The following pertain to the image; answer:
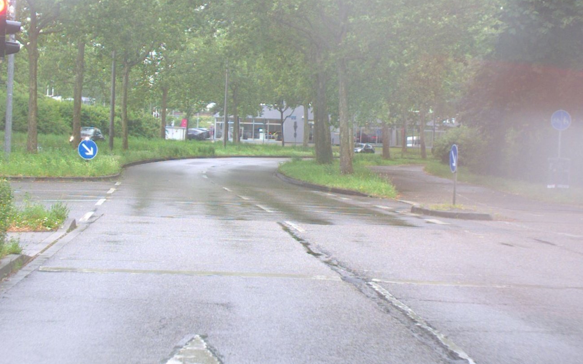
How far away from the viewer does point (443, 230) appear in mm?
27163

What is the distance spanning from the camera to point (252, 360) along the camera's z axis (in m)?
10.4

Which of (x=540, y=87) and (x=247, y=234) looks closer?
(x=247, y=234)

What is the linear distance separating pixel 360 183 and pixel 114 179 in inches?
331

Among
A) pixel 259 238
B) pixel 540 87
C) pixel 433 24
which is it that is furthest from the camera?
pixel 540 87

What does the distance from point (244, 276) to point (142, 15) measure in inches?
1692

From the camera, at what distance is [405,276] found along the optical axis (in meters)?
17.6

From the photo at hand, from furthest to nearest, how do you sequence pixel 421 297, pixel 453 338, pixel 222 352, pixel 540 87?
pixel 540 87 → pixel 421 297 → pixel 453 338 → pixel 222 352

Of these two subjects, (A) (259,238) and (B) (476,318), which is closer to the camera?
(B) (476,318)

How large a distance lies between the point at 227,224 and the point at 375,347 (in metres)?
13.9

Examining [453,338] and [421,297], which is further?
[421,297]

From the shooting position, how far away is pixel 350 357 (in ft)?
35.5

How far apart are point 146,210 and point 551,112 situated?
101ft

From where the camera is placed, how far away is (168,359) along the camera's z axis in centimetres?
1036

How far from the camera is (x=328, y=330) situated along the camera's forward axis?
39.6 feet

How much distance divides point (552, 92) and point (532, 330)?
1715 inches

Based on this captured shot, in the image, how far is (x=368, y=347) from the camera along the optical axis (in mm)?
11186

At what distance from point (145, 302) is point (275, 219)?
1331 cm

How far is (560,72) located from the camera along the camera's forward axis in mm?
55753

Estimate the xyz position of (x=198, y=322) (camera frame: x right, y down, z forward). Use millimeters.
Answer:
(-748, 1122, 12406)

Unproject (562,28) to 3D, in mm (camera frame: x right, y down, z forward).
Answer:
(9480, -5345, 53933)

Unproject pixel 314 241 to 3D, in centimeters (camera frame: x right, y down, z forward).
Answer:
(34, 88, 2278)

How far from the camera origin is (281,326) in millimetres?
12200
